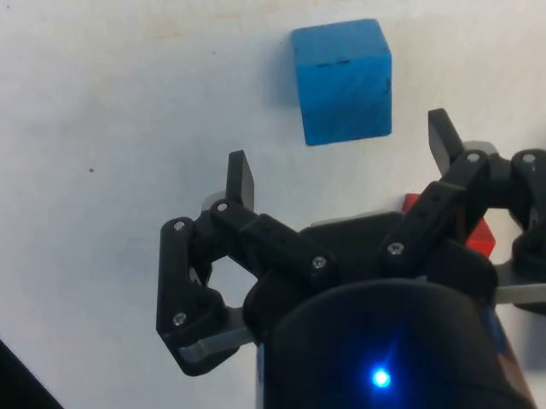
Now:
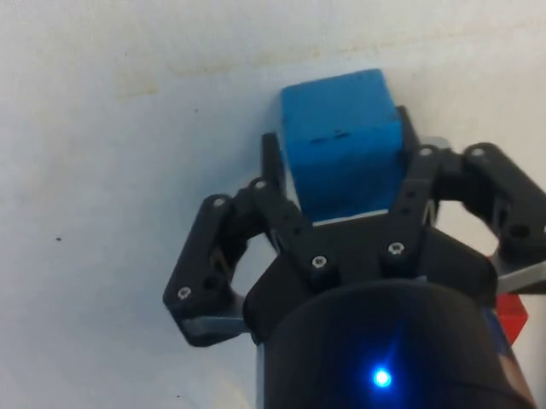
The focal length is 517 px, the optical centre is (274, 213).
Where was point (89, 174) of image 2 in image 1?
[119, 109]
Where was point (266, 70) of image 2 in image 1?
[274, 16]
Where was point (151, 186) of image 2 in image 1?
[172, 122]
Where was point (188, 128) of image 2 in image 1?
[206, 68]
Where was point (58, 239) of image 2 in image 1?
[90, 169]
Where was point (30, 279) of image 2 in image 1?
[62, 208]
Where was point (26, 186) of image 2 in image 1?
[66, 119]
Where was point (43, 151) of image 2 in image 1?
[82, 86]
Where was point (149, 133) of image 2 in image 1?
[173, 72]
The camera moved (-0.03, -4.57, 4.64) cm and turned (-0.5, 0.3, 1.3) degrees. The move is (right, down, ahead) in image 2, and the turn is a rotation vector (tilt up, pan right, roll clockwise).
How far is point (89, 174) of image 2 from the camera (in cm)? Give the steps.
Same point in image 1: (119, 109)
Lens distortion: small
Corrected for the turn = (119, 109) rotated by (0.5, -0.3, -1.3) degrees = (113, 108)
Parallax in y = 108 - 174 = -66 px
Pixels from centre = 108 - 213 = -105 px
Depth = (focal length × move down - pixels from centre × move ahead) / parallax = (517 × (-4.57) - (-105) × 4.64) / (-66) = (-2362.69 - (-487.2)) / (-66) = -1875.49 / (-66) = 28.4 cm
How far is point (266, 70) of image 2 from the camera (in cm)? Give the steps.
Same point in image 1: (274, 16)
Lens distortion: small
Corrected for the turn = (274, 16) rotated by (0.5, -0.3, -1.3) degrees = (267, 11)
Parallax in y = 11 - 70 = -59 px
Pixels from centre = 11 - 213 = -202 px
Depth = (focal length × move down - pixels from centre × move ahead) / parallax = (517 × (-4.57) - (-202) × 4.64) / (-59) = (-2362.69 - (-937.28)) / (-59) = -1425.41 / (-59) = 24.2 cm
